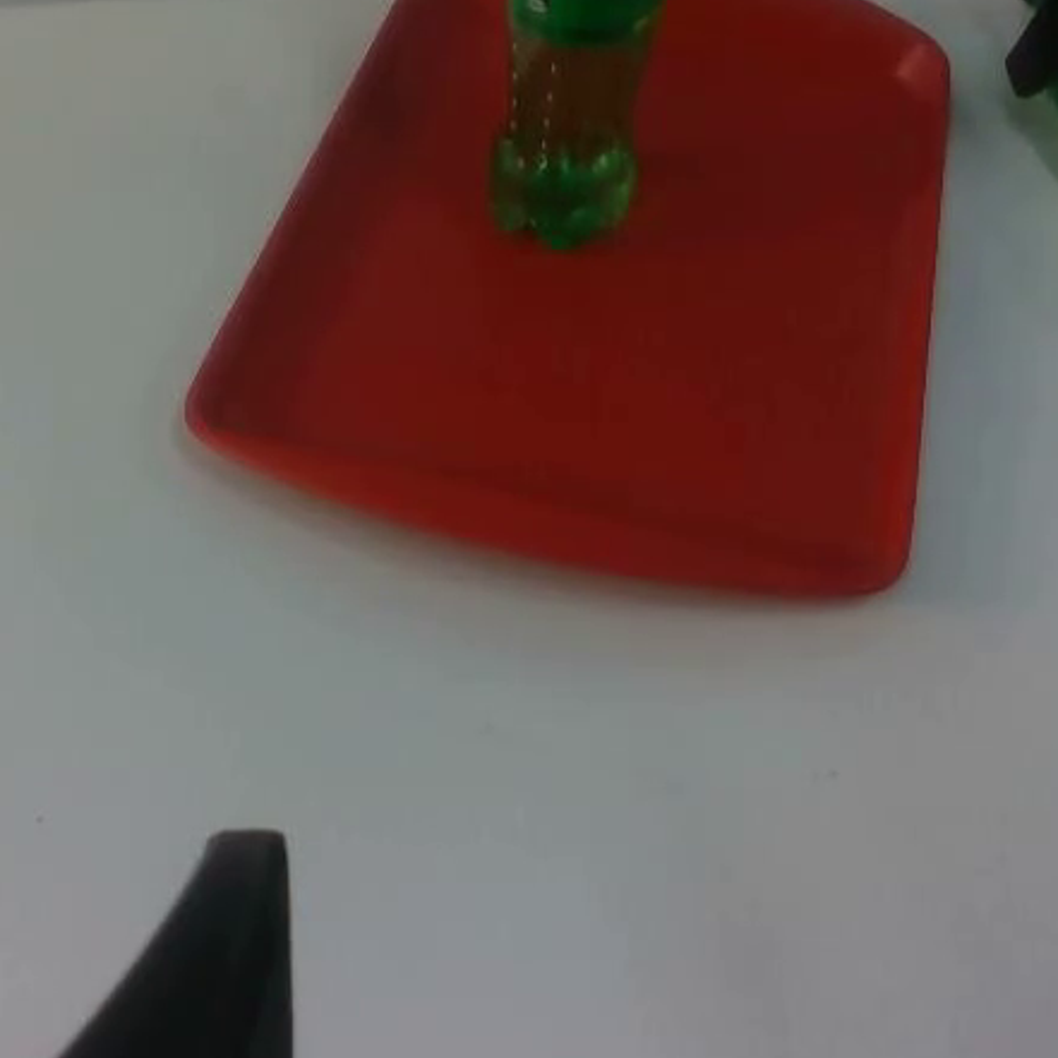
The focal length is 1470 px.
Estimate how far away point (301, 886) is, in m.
0.429
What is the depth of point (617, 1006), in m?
0.407
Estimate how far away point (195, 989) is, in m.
0.090
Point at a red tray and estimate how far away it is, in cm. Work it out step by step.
Pixel: (682, 401)
Endpoints: (279, 224), (930, 292)
Size in pixels = sqrt((930 - 279)**2 + (292 - 224)**2) = 655 px
Physical size ~ 26.0 cm
Distance = focal length * physical size / size in pixels = 1470 * 26.0 / 655 = 58.4 cm
